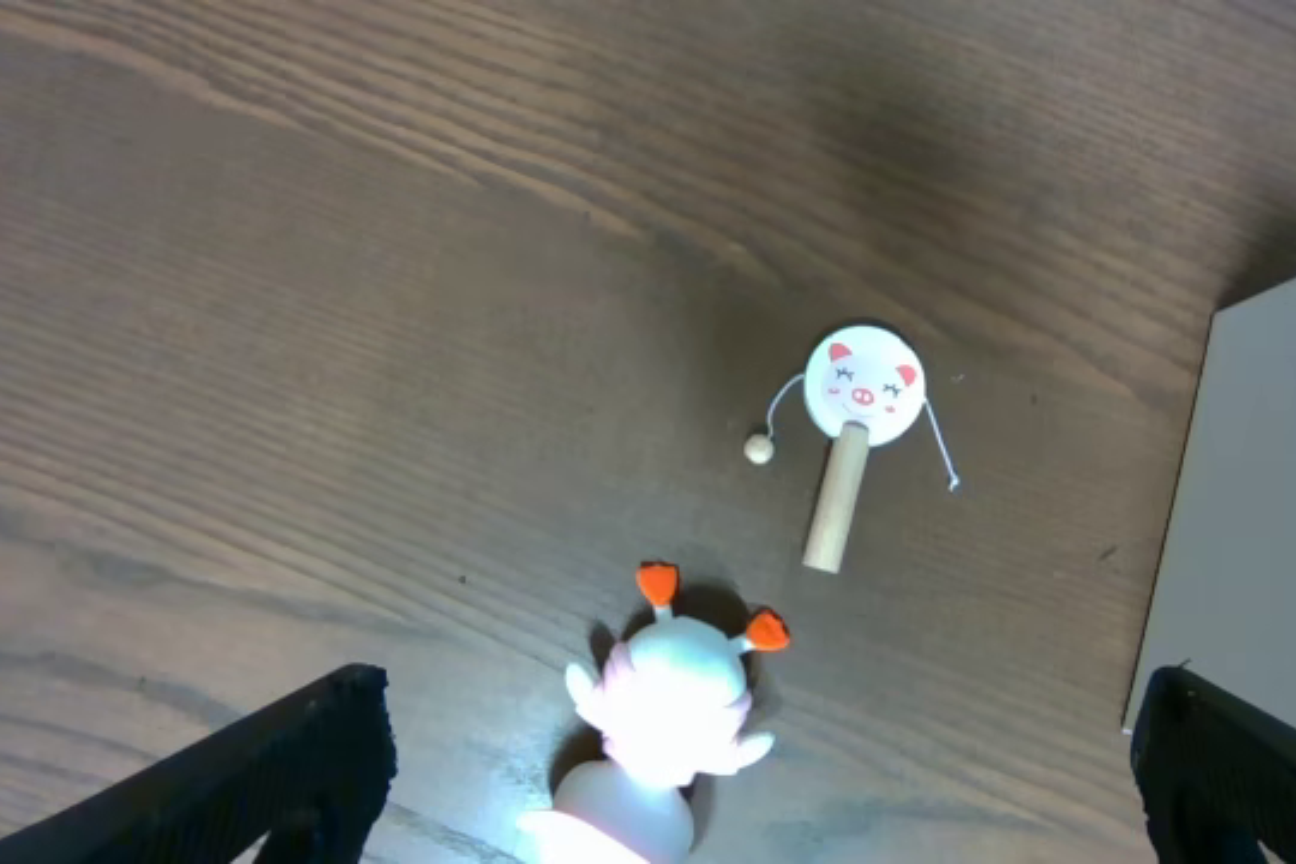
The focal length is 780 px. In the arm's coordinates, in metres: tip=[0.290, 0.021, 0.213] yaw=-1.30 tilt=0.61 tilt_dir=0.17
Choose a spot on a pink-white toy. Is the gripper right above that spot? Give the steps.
Pink-white toy: pixel (668, 697)
Where the gripper would land: (709, 601)
Error right in the image ≈ -0.015 m
Error up in the image ≈ -0.030 m
Image right, in the arm's axes = (cos(yaw), sin(yaw)) = (cos(-1.30), sin(-1.30)) = (0.267, -0.964)
Image up, in the arm's axes = (-sin(yaw), cos(yaw)) = (0.964, 0.267)
Move = error right × image right + error up × image up = -0.015 × (0.267, -0.964) + (-0.030) × (0.964, 0.267) = (-0.033, 0.006) m
Target = tip + move = (0.290, 0.021) + (-0.033, 0.006) = (0.257, 0.027) m
Distance to move = √((-0.033)² + 0.006²) = 0.034 m
Lined up (within 0.02 m)? 0.034 ≥ 0.02, so no
